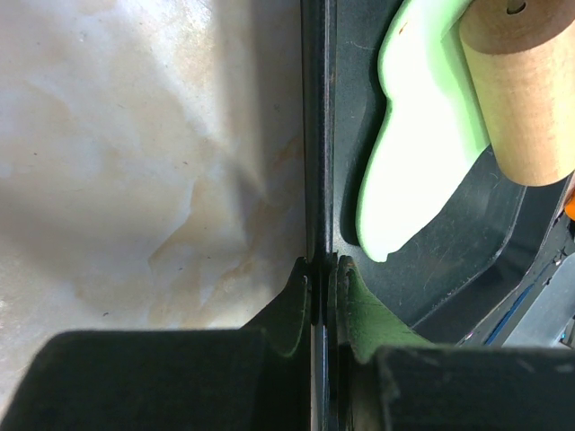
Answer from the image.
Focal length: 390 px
I want the one farther from the camera, the spot at (5, 122) or the spot at (238, 303). Tell me briefly. -> The farther one is the spot at (238, 303).
Does the spot at (234, 48) lie beyond 8 centimeters of the camera? -> Yes
Need the closer of the spot at (521, 150) and the spot at (122, 109) to the camera. Tell me briefly. -> It's the spot at (122, 109).
Report the depth value at the spot at (261, 314). Measure in centimetres. Tell me briefly. -> Estimated at 9.2 centimeters.
Depth reading at the spot at (458, 121), in centimetres? Tell me briefly. -> It's roughly 17.1 centimeters from the lens.
Determine the distance from the spot at (261, 314) to the spot at (5, 122). Measure in centimetres. Tell me briefly. -> About 6.6 centimeters.
